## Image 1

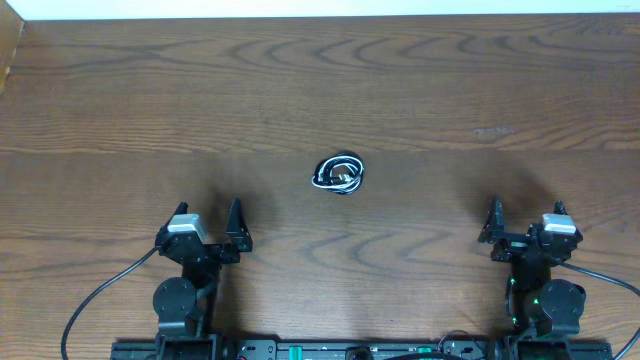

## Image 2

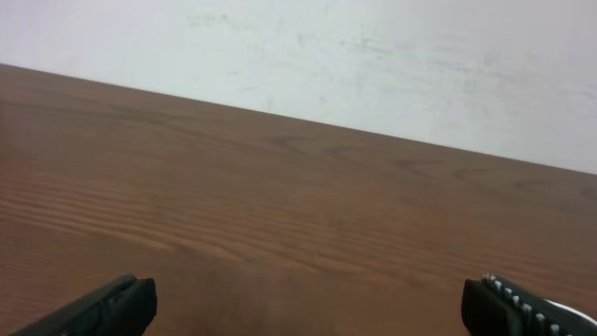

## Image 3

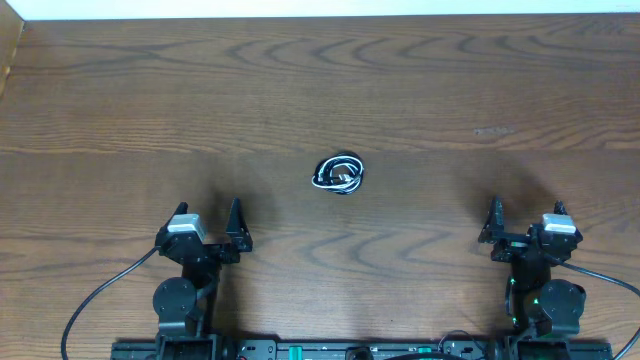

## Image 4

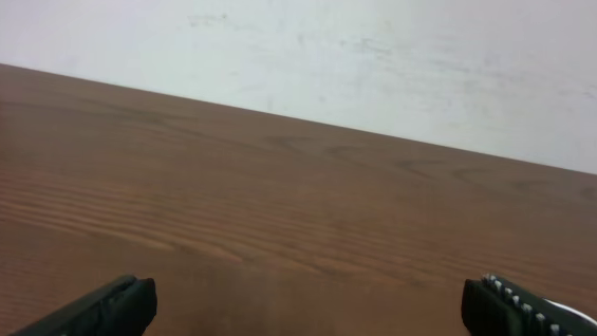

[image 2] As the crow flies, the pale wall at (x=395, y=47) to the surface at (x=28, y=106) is 0.539 m.
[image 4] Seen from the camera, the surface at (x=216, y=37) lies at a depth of 0.546 m.
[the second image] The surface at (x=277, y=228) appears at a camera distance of 0.360 m.
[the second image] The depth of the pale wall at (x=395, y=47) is 0.533 m.
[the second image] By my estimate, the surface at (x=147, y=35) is 0.553 m from the camera.
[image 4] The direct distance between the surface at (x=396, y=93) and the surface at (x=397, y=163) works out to 0.124 m.
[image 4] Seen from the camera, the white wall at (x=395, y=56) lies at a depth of 0.540 m.
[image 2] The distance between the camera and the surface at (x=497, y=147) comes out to 0.610 m.
